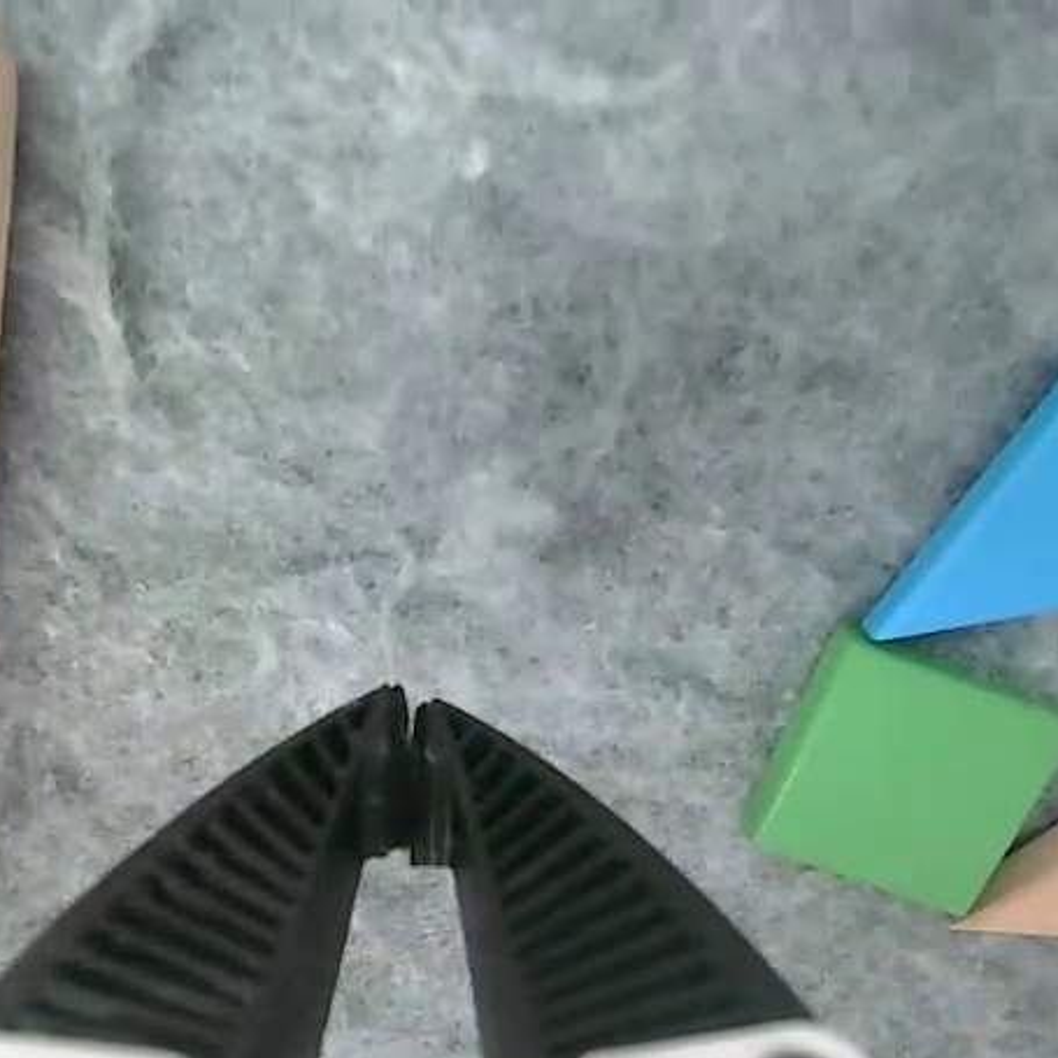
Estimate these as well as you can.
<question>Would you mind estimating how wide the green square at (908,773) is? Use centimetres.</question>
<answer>I'd say 3.7 cm.</answer>
